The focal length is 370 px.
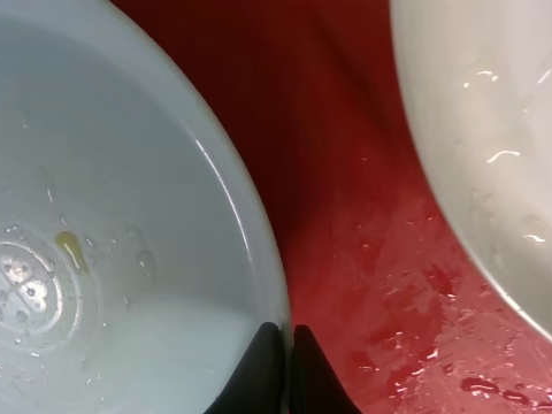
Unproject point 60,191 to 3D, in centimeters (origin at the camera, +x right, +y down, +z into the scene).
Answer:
(-6.3, -0.5, 11.0)

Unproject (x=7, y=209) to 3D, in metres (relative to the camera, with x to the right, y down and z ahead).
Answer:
(-0.082, 0.001, 0.115)

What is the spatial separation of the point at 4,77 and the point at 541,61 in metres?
0.134

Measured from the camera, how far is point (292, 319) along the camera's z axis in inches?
4.34

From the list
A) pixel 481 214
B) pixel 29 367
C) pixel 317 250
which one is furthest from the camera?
pixel 29 367

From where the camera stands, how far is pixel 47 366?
0.412ft

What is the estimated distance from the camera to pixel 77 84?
0.099 m

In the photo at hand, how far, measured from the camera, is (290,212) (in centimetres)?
10.2

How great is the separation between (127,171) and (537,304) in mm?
105

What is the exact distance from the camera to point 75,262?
0.378 feet

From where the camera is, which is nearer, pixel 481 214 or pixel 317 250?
pixel 481 214

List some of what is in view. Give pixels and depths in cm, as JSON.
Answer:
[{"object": "red tray", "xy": [438, 311], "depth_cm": 10.1}]

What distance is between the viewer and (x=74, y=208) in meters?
0.111

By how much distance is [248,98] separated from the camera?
0.097 meters

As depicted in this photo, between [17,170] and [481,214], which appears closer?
[481,214]

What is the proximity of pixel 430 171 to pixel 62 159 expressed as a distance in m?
0.100

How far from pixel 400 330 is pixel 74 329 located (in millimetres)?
102

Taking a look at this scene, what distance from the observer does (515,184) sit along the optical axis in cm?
8.5
